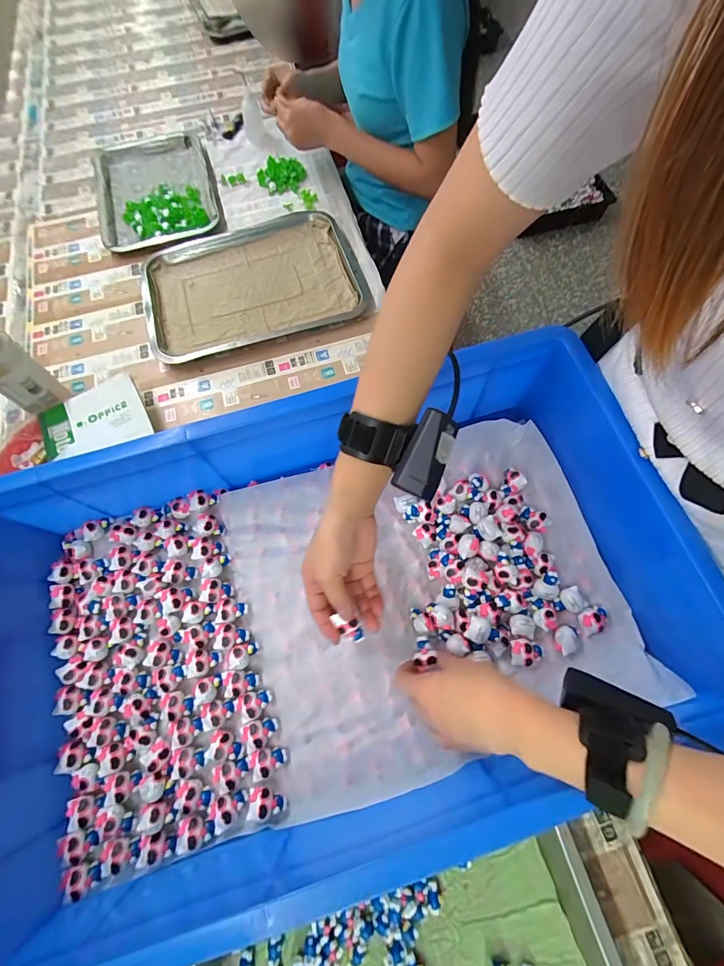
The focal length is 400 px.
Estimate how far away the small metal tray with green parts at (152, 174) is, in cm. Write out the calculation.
Endpoints: (97, 207), (216, 183)
Physical size ≈ 24.0 cm
Size in pixels = √((216 - 97)² + (207 - 183)²) = 121 px
Distance = focal length · physical size / size in pixels = 400 · 24.0 / 121 = 79.3 cm
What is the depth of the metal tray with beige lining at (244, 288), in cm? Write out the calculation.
Endpoints: (145, 316), (356, 260)
Physical size ≈ 37.4 cm
Size in pixels = √((356 - 145)² + (316 - 260)²) = 218 px
Distance = focal length · physical size / size in pixels = 400 · 37.4 / 218 = 68.6 cm
